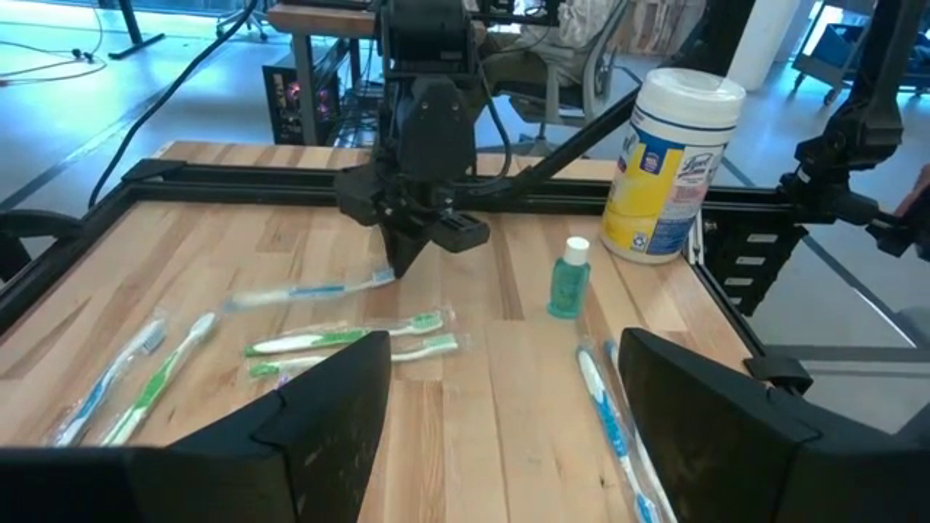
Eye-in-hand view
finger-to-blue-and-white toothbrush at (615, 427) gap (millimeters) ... 324
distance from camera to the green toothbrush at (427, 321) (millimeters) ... 465
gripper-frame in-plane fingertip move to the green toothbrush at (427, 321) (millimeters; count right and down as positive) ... -51, 155
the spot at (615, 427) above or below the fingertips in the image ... below
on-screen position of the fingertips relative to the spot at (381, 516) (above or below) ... above
